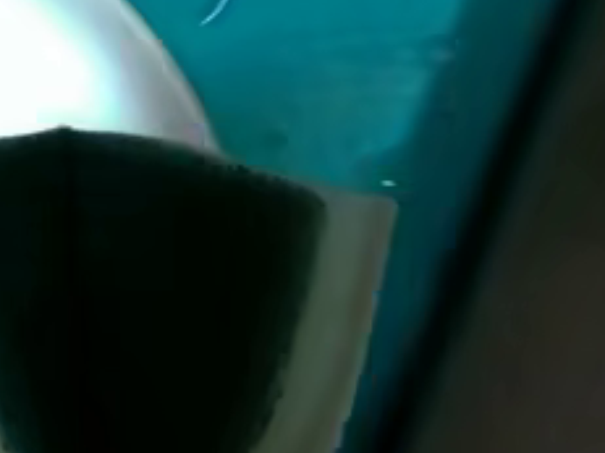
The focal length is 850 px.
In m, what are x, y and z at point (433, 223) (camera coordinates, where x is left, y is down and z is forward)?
(-0.025, 0.000, 0.181)

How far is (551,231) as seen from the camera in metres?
0.185

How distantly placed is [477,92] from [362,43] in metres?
0.024

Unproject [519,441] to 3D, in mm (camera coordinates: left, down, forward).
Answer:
(-43, 44, 186)

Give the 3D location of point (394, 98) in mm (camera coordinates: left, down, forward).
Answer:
(-17, -26, 179)

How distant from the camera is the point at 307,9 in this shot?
17.7cm

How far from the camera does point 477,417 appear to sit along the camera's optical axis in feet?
0.606

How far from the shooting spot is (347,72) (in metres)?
0.178

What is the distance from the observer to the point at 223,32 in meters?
0.175

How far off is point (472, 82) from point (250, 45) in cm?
4.4

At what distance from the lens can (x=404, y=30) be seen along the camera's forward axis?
0.179m

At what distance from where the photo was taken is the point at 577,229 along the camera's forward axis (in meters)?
0.185

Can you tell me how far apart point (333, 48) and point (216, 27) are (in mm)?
24

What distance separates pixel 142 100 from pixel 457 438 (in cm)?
9.5

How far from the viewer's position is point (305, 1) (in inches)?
6.97

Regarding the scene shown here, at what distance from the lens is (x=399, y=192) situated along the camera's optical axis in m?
0.180
